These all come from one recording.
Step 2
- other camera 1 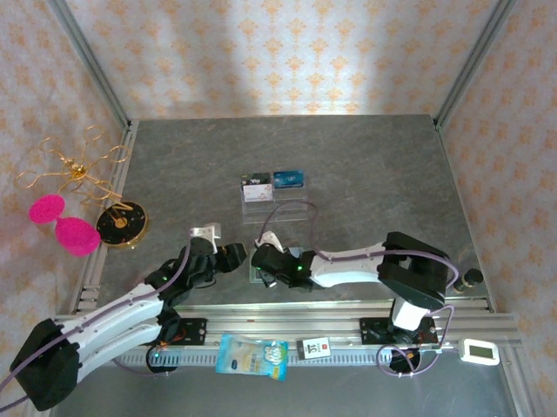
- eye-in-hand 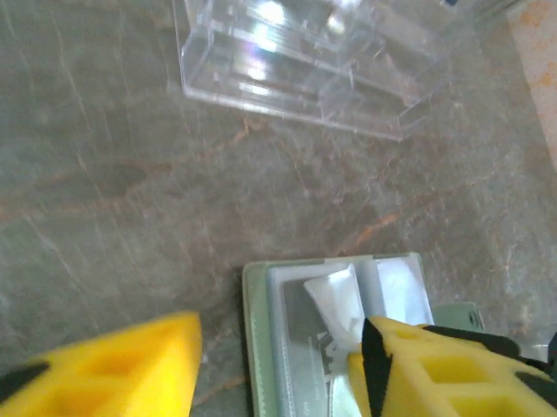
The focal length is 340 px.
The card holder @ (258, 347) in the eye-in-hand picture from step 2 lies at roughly 160 mm from the camera.
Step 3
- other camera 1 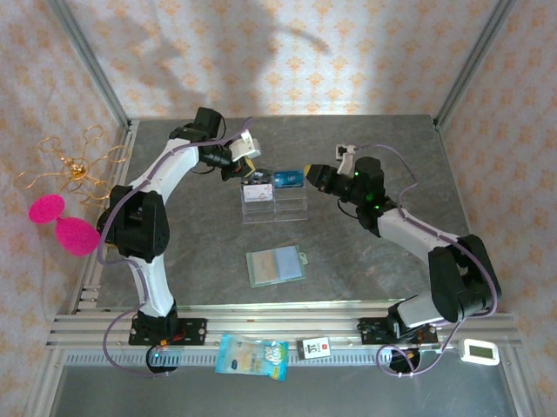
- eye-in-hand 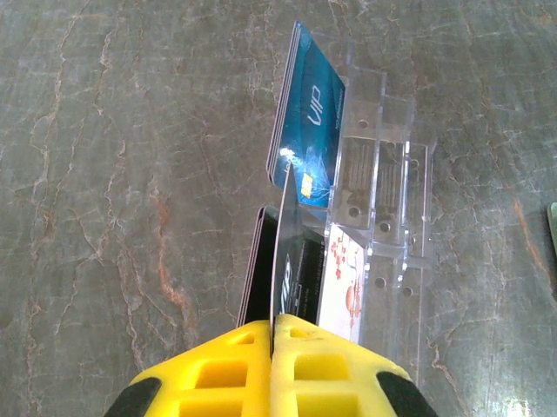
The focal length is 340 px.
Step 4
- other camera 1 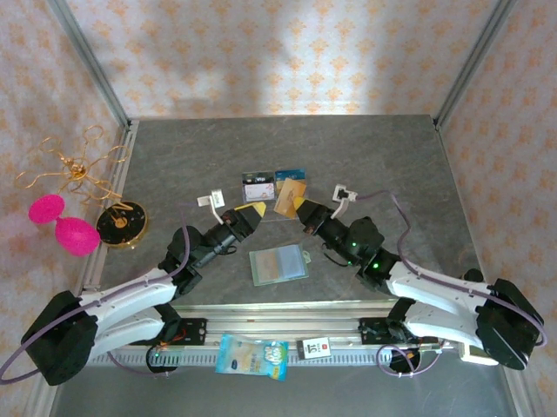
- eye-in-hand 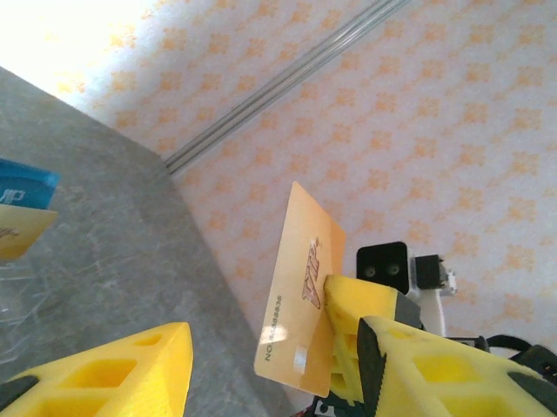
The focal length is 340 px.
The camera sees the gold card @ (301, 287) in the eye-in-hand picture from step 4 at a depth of 148 mm.
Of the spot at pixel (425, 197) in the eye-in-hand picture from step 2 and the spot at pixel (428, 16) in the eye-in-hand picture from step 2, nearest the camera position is the spot at pixel (428, 16) in the eye-in-hand picture from step 2.
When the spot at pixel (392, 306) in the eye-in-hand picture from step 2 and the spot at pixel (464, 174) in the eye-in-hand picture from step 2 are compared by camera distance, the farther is the spot at pixel (464, 174) in the eye-in-hand picture from step 2.
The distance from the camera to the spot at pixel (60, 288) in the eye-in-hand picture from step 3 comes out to 242 mm.
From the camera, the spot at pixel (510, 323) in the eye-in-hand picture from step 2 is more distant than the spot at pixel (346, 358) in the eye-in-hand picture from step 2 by 158 mm.
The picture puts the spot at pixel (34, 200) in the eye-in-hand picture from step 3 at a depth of 264 mm.
